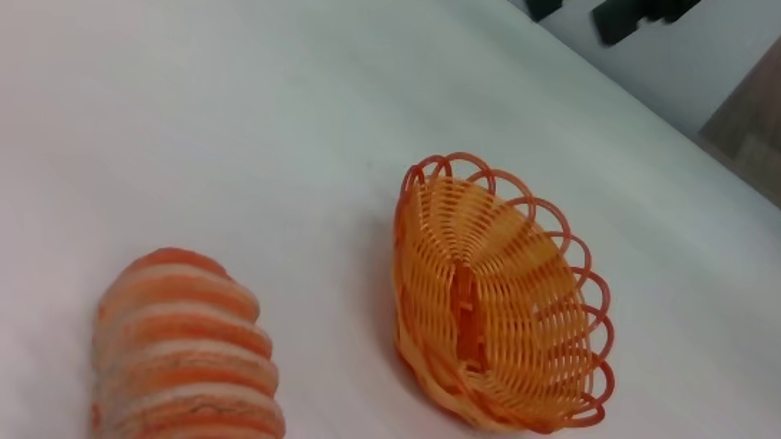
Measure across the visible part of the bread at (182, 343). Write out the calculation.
Real size ≈ 6.5 cm
Edge pixels: (92, 343), (271, 343)
Size in pixels = 271 − 92 = 179 px
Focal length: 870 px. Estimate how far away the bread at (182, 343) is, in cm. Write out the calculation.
Distance from the camera = focal length × real size ÷ size in pixels = 870 × 6.5 ÷ 179 = 31.6 cm
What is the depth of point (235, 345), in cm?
31.9
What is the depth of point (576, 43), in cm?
96.3
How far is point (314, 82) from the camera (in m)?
0.60
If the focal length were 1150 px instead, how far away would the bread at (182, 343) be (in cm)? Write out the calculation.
Distance from the camera = focal length × real size ÷ size in pixels = 1150 × 6.5 ÷ 179 = 41.8 cm
